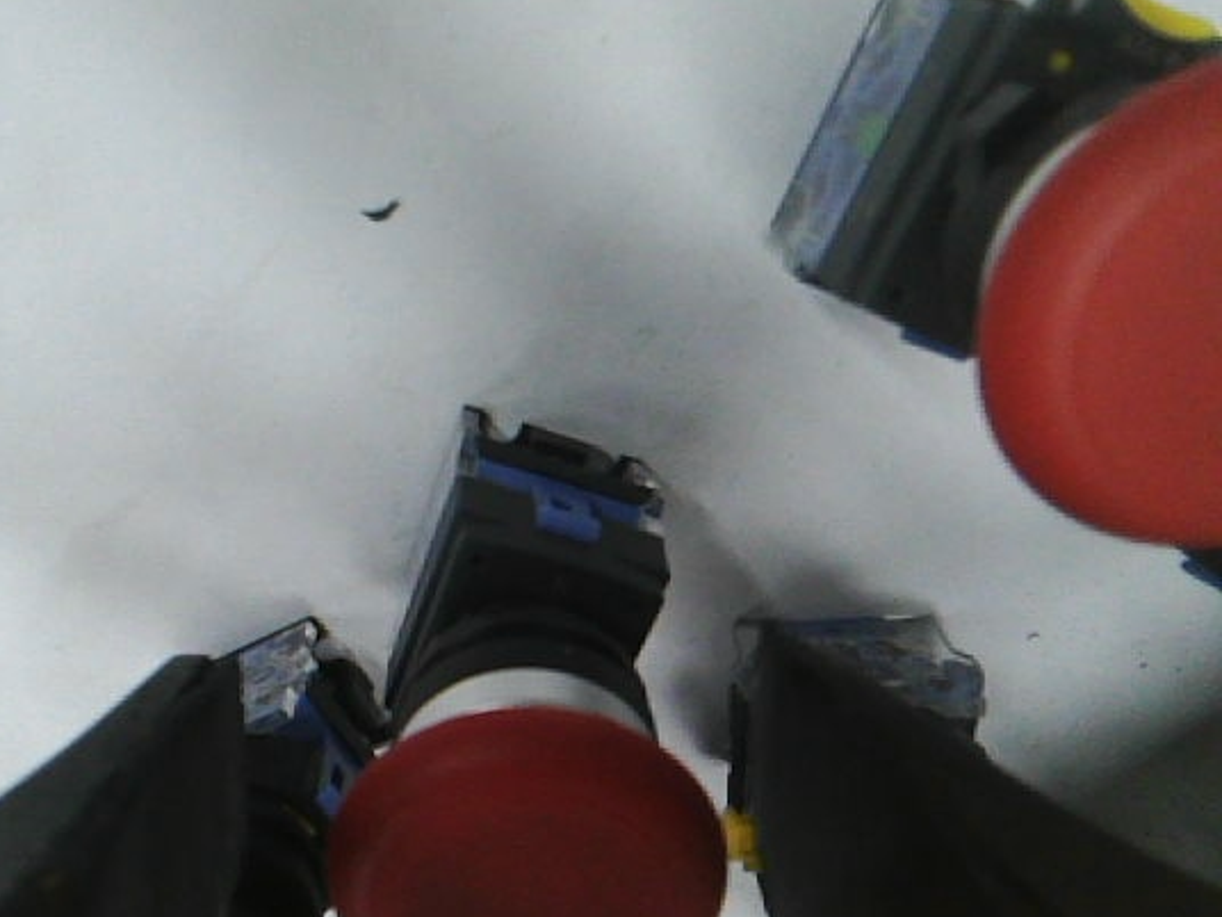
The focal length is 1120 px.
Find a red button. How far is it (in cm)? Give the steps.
Location: (1102, 304)
Edges: (1100, 126), (1100, 525)
Size in pixels = 525 − 126 = 399 px
Physical size ≈ 3.1 cm
Depth = focal length × physical size ÷ size in pixels = 1120 × 3.1 ÷ 399 = 8.7 cm
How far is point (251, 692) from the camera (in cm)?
17.0
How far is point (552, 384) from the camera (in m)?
0.165
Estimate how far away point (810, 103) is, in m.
0.148
